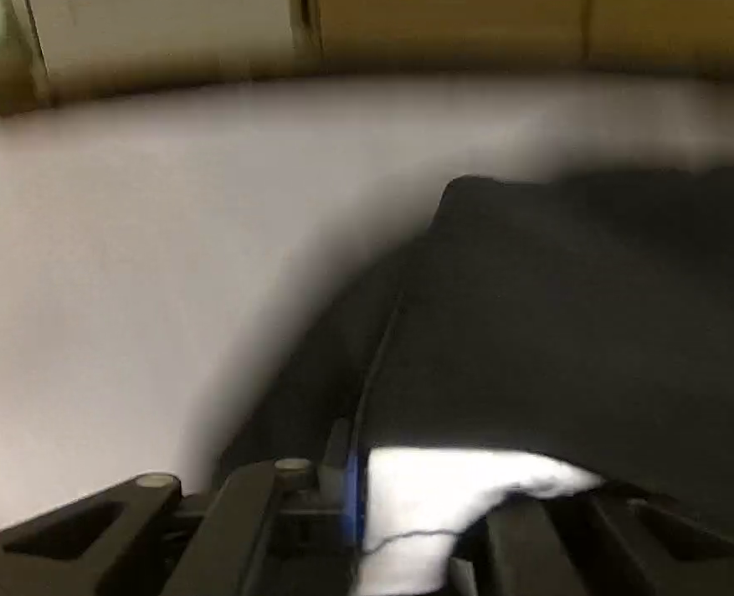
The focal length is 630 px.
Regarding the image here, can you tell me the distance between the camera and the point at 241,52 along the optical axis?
129.4 centimetres

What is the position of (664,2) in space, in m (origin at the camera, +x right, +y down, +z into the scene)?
(0.653, -0.648, 1.162)

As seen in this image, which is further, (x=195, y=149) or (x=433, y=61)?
(x=433, y=61)

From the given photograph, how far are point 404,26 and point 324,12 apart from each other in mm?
171

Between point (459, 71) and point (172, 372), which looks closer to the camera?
point (172, 372)

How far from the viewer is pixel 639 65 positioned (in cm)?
130.9

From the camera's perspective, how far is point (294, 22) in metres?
1.251

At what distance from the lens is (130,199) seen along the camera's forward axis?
13.70 inches

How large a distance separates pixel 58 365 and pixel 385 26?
1.162 metres

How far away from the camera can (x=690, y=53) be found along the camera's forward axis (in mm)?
1253

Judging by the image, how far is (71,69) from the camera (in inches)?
51.33

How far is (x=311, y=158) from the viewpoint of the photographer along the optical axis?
36.7 centimetres

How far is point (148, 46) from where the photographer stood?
1.278 meters

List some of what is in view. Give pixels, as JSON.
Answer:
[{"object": "black garment", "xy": [666, 311]}]

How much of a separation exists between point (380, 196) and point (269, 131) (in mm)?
104

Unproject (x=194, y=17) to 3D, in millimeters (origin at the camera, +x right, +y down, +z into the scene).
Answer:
(-375, -608, 1235)

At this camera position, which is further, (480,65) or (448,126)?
(480,65)

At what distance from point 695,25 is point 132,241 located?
1.363m
